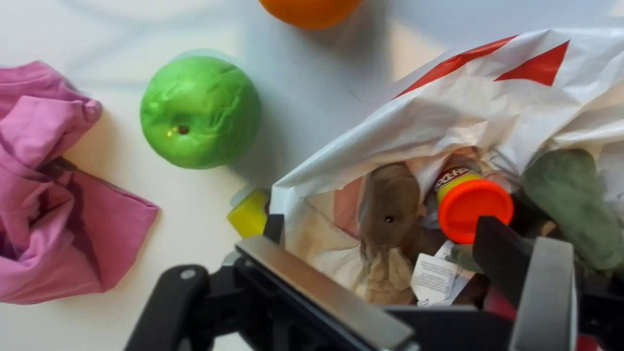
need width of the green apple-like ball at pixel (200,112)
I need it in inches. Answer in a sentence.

From the image, the width of the green apple-like ball at pixel (200,112) is estimated at 3.1 inches.

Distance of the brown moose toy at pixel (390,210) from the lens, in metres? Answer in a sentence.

The brown moose toy at pixel (390,210) has a depth from the camera of 0.268 metres.

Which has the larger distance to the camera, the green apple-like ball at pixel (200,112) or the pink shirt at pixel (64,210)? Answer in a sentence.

Of the green apple-like ball at pixel (200,112) and the pink shirt at pixel (64,210), the camera is farther from the pink shirt.

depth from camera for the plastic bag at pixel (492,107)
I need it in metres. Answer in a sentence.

In camera coordinates, the plastic bag at pixel (492,107) has a depth of 0.247 metres.

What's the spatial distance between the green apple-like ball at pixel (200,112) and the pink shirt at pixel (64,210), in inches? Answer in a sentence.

In the real scene, the green apple-like ball at pixel (200,112) and the pink shirt at pixel (64,210) are separated by 7.2 inches, point to point.

